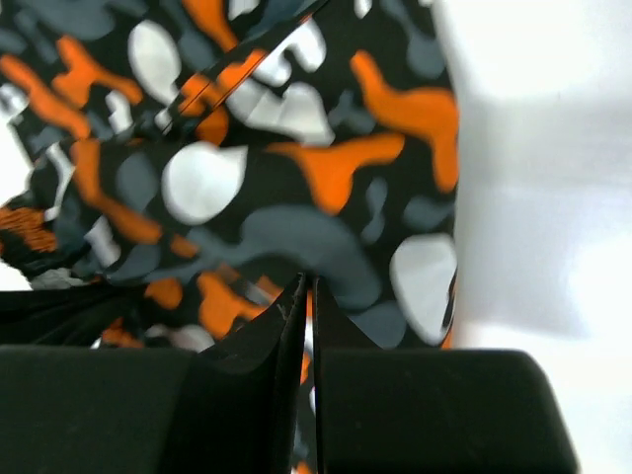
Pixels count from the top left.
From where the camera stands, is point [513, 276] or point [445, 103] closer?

point [445, 103]

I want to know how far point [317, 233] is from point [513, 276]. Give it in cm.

10.3

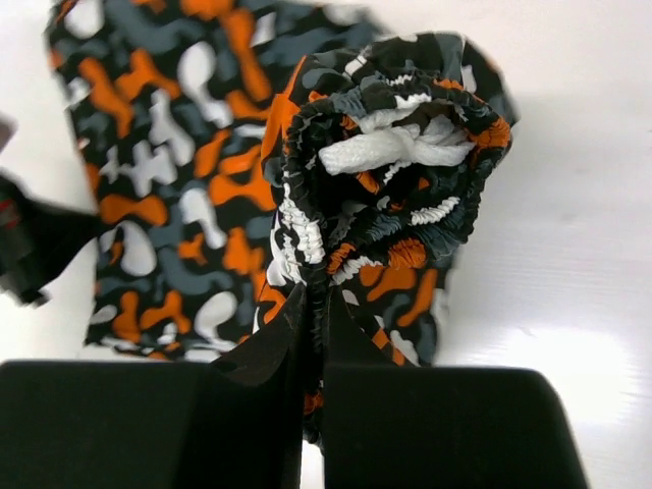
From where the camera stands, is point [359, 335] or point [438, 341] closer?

point [359, 335]

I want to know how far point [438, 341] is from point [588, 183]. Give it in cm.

16.9

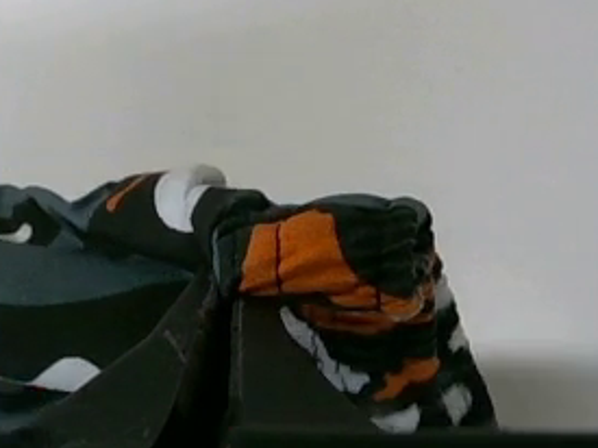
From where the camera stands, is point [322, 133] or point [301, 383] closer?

point [301, 383]

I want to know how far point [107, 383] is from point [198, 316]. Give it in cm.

2.5

